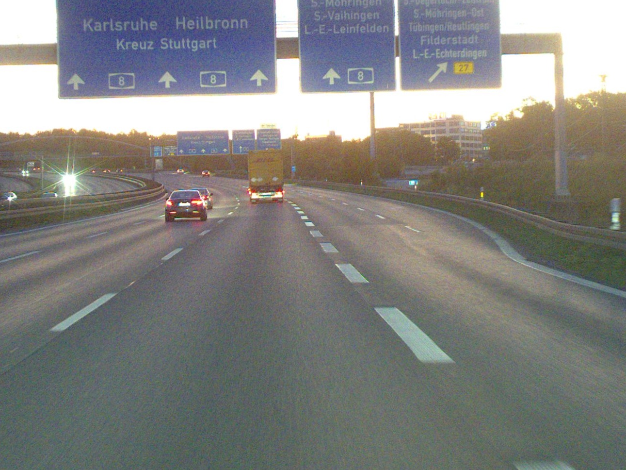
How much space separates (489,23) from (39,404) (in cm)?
5809

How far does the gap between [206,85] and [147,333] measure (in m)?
50.7

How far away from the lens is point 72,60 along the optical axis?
67.7 metres

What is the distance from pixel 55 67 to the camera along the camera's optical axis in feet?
222

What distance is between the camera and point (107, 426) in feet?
35.8

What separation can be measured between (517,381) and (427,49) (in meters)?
55.7

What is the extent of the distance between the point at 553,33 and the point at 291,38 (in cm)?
1109

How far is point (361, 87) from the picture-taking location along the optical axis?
68.4 metres

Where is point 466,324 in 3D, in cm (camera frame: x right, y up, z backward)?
(176, -101, -1906)

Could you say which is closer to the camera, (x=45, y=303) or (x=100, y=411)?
(x=100, y=411)

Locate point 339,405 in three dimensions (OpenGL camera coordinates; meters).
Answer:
(0.19, -1.22, -11.99)

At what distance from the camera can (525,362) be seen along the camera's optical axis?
14.8m

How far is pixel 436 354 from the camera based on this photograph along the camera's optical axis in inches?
616

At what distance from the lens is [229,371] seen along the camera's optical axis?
46.3 feet

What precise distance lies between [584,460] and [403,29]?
2351 inches

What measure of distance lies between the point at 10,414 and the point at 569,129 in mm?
59912

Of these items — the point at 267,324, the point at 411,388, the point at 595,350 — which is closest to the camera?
the point at 411,388

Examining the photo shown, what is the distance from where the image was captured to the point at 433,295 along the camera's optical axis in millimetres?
23891

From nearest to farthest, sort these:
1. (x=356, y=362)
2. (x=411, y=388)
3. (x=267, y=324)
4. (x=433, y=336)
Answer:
(x=411, y=388), (x=356, y=362), (x=433, y=336), (x=267, y=324)

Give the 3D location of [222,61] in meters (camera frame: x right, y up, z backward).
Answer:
(-3.73, 7.08, -68.28)

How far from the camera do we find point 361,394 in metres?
12.6

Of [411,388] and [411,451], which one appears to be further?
[411,388]

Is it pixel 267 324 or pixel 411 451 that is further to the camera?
pixel 267 324
